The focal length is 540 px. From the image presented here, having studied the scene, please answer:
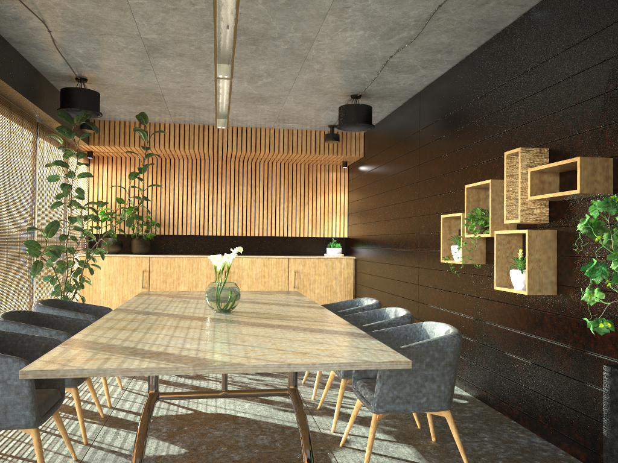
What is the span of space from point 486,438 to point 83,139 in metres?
7.19

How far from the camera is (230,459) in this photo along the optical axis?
3.72m

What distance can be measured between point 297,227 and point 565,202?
6801 millimetres

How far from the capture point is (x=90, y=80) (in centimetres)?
663

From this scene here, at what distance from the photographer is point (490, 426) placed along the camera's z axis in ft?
14.6

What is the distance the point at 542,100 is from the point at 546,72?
213 millimetres

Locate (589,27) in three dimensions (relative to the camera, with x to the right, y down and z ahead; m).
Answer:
(1.96, -1.43, 3.74)

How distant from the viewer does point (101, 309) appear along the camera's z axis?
17.8 feet

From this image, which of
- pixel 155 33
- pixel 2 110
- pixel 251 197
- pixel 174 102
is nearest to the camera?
pixel 155 33

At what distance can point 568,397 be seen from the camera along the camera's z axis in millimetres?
3895

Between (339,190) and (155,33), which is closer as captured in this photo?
(155,33)

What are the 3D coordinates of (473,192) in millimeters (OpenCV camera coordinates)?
(1551, -367, 5047)

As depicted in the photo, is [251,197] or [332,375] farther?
[251,197]

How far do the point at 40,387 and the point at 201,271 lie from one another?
19.4 feet

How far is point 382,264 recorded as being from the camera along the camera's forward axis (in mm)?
8319

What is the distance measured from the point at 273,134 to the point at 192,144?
1.39m

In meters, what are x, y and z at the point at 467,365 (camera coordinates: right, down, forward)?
(1.62, 1.37, 5.47)

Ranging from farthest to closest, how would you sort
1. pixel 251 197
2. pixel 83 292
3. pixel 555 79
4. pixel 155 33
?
pixel 251 197 > pixel 83 292 > pixel 155 33 > pixel 555 79

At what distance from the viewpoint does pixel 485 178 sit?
5.16 metres

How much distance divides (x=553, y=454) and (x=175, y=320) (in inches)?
115

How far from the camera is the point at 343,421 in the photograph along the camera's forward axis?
4.53m

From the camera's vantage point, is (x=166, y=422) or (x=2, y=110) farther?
(x=2, y=110)

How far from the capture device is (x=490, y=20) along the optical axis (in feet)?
15.5
